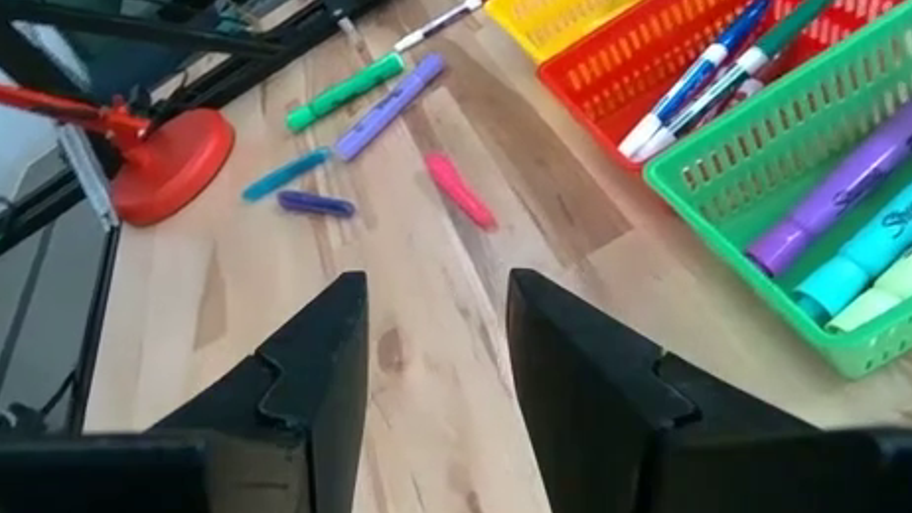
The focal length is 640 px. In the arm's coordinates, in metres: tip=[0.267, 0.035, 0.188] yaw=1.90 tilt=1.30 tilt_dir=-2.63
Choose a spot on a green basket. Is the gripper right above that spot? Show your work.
Green basket: at (741, 168)
Going straight down, the gripper lands: below the picture
Offset right in the picture ≈ 0.080 m
Offset up in the picture ≈ 0.163 m
Picture right, in the arm's axes = (cos(yaw), sin(yaw)) = (cos(1.90), sin(1.90)) = (-0.323, 0.946)
Picture up, in the arm's axes = (-sin(yaw), cos(yaw)) = (-0.946, -0.323)
Move = offset right × picture right + offset up × picture up = 0.080 × (-0.323, 0.946) + 0.163 × (-0.946, -0.323) = (-0.180, 0.023) m
Goal = tip + move = (0.267, 0.035) + (-0.180, 0.023) = (0.087, 0.058) m
Length of the move = √((-0.180)² + 0.023²) = 0.181 m
Lined up (within 0.02 m)? 0.181 ≥ 0.02, so no
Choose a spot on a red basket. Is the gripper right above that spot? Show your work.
Red basket: at (610, 75)
Going straight down, the gripper lands: below the picture
Offset right in the picture ≈ 0.049 m
Offset up in the picture ≈ 0.272 m
Picture right, in the arm's axes = (cos(yaw), sin(yaw)) = (cos(1.90), sin(1.90)) = (-0.323, 0.946)
Picture up, in the arm's axes = (-sin(yaw), cos(yaw)) = (-0.946, -0.323)
Move = offset right × picture right + offset up × picture up = 0.049 × (-0.323, 0.946) + 0.272 × (-0.946, -0.323) = (-0.273, -0.042) m
Goal = tip + move = (0.267, 0.035) + (-0.273, -0.042) = (-0.006, -0.007) m
Length of the move = √((-0.273)² + (-0.042)²) = 0.276 m
Lined up (within 0.02 m)? 0.276 ≥ 0.02, so no
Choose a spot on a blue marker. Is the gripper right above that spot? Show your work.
Blue marker: at (737, 30)
Going straight down, the gripper lands: below the picture
Offset right in the picture ≈ 0.121 m
Offset up in the picture ≈ 0.268 m
Picture right, in the arm's axes = (cos(yaw), sin(yaw)) = (cos(1.90), sin(1.90)) = (-0.323, 0.946)
Picture up, in the arm's axes = (-sin(yaw), cos(yaw)) = (-0.946, -0.323)
Move = offset right × picture right + offset up × picture up = 0.121 × (-0.323, 0.946) + 0.268 × (-0.946, -0.323) = (-0.293, 0.028) m
Goal = tip + move = (0.267, 0.035) + (-0.293, 0.028) = (-0.026, 0.063) m
Length of the move = √((-0.293)² + 0.028²) = 0.294 m
Lined up (within 0.02 m)? 0.294 ≥ 0.02, so no
